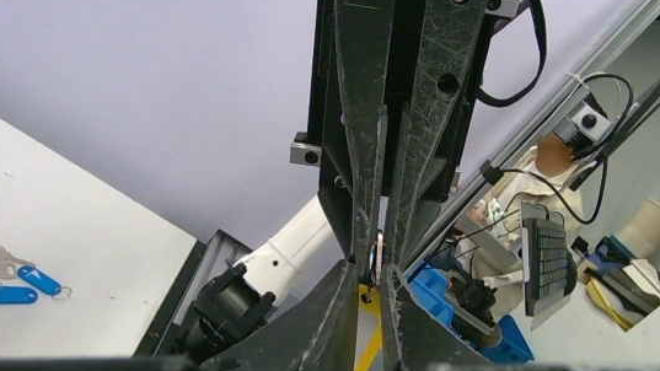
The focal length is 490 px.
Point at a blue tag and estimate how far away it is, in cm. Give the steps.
Position in the image: (30, 274)
Endpoints: (20, 268), (58, 292)
Size in the image = sqrt((58 - 20)**2 + (292 - 268)**2) = 45 px
Real size ~ 4.8 cm
Depth = focal length * real size / size in the image = 490 * 4.8 / 45 = 52.3 cm
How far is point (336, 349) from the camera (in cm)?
10.0
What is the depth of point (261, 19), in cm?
71.2
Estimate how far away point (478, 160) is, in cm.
81.5
